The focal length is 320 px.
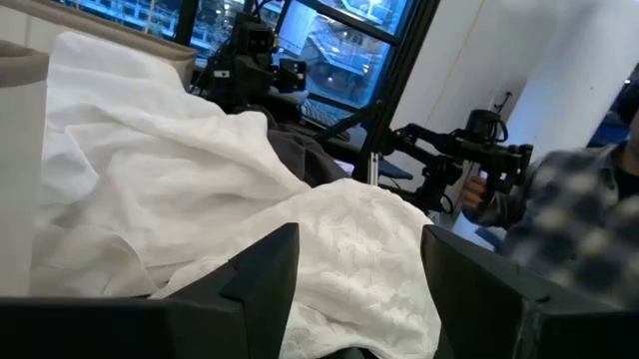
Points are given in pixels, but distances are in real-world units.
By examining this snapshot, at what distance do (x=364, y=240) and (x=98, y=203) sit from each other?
20.5 cm

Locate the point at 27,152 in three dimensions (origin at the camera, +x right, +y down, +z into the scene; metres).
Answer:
(-0.127, -0.013, 0.137)

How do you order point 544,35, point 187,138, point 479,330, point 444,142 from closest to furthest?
point 479,330 < point 187,138 < point 444,142 < point 544,35

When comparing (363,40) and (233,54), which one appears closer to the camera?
(233,54)

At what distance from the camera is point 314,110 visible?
1.19m

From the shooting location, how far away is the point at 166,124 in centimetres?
29.3

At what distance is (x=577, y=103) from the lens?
2.40 metres

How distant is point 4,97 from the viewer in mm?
120

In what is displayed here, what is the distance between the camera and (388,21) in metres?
3.13

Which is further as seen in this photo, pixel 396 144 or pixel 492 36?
pixel 492 36

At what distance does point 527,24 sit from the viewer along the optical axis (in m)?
2.71

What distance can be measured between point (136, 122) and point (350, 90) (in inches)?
125.75

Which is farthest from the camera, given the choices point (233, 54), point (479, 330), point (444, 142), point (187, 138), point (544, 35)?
point (544, 35)

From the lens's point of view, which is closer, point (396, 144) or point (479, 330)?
point (479, 330)

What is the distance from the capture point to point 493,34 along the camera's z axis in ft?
8.97

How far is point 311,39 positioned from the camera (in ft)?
10.11

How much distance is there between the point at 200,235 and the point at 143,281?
0.05 metres

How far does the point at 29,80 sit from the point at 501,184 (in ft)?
2.65

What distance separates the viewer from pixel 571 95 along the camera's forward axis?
2414mm

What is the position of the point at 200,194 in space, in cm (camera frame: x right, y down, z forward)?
(-10.4, 1.0, 27.6)

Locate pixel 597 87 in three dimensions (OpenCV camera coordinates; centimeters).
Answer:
(201.2, -70.3, 233.5)

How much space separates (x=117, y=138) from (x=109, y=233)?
0.09 m

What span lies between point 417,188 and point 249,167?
2.521ft
